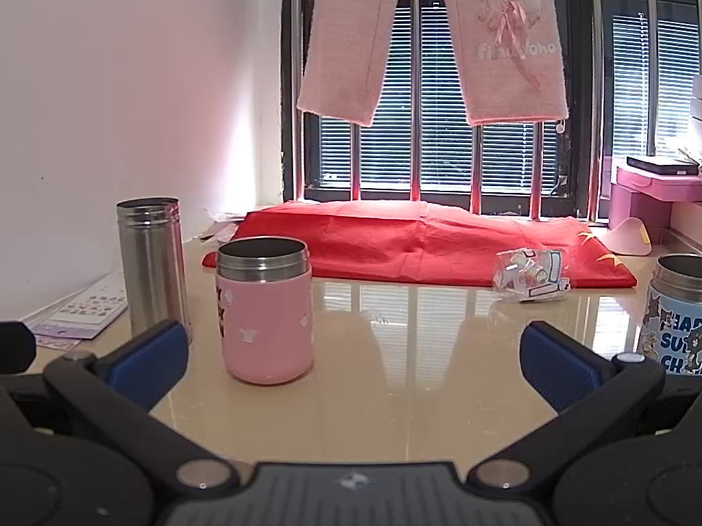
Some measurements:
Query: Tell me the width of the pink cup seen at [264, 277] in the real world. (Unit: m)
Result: 0.078 meters
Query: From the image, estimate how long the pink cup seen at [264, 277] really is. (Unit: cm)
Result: 13.2 centimeters
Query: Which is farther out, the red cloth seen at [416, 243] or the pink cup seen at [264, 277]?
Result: the red cloth
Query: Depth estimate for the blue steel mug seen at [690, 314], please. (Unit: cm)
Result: 31.4 centimeters
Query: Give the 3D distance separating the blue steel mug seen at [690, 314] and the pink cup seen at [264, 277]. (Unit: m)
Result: 0.331 meters
